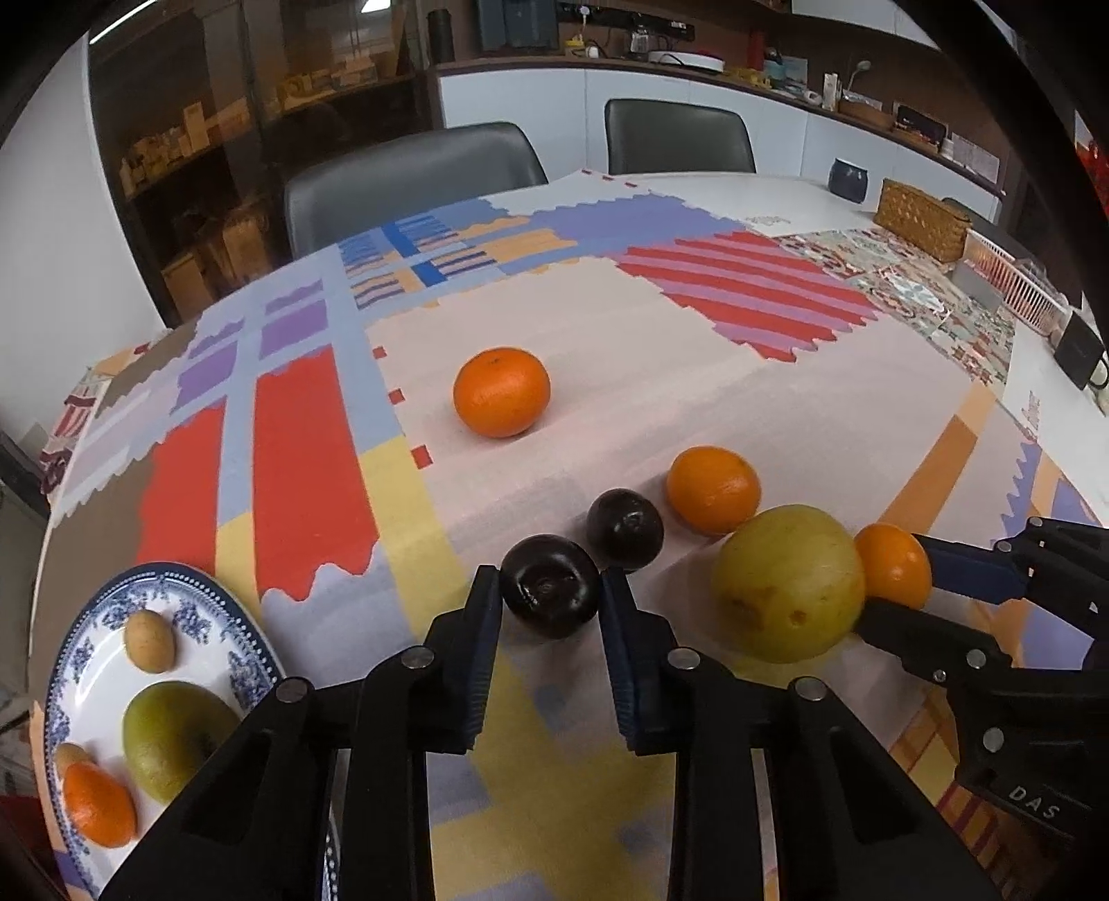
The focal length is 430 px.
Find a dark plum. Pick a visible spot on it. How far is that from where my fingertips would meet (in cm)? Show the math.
Where the fingertips would meet: pixel (549, 582), depth ≈ 13.1 cm
Dark plum: pixel (549, 590), depth ≈ 11.1 cm
Forward = object depth - fingertip depth = 11.1 - 13.1 = -2.0 cm
Right of the fingertips ≈ 0.0 cm
Down from the fingertips ≈ -0.3 cm
Total distance = √(forward² + right² + down²) = √((-2.0)² + 0.0² + (-0.3)²) = 2.0 cm
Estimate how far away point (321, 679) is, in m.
0.12
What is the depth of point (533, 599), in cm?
11.1
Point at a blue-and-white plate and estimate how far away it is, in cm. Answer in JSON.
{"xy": [202, 590], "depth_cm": 12.6}
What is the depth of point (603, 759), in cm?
10.3
